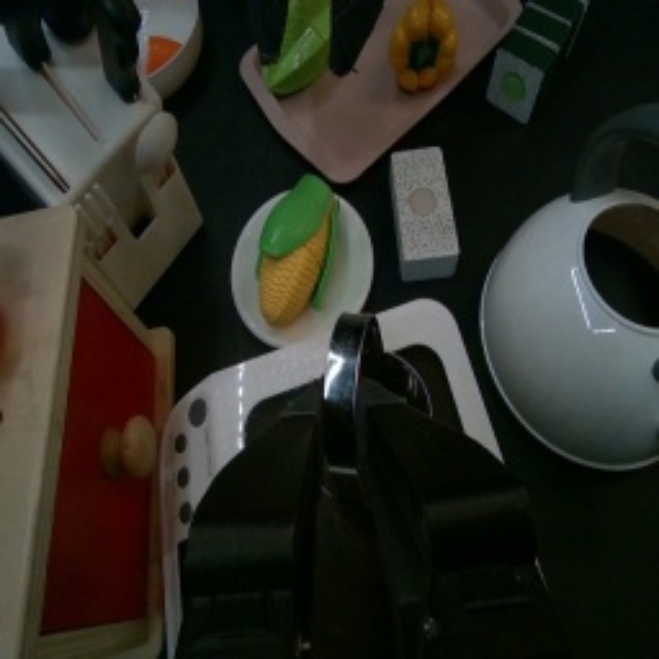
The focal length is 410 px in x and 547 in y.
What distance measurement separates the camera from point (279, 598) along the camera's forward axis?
2.74 inches

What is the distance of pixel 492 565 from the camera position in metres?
0.071

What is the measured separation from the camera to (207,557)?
7.0 centimetres

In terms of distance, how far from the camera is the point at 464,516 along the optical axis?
0.234 feet

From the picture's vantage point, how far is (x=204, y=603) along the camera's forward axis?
0.227 feet

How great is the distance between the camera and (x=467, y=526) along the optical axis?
0.071 m
